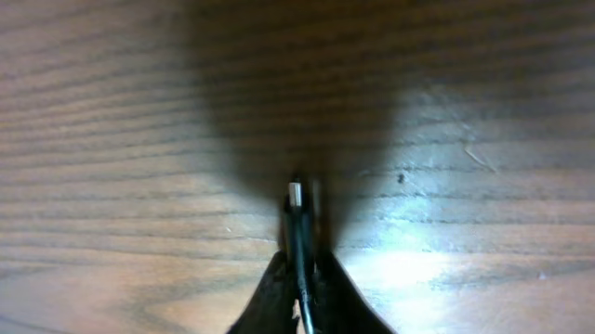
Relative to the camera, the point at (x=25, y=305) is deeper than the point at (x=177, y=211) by 2.5 inches.
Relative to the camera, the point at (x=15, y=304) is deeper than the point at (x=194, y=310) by 1.1 inches.
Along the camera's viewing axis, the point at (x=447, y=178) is 2.8 inches out.
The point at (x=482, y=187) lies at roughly 2.8 inches from the camera.
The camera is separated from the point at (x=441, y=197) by 2.9 inches.
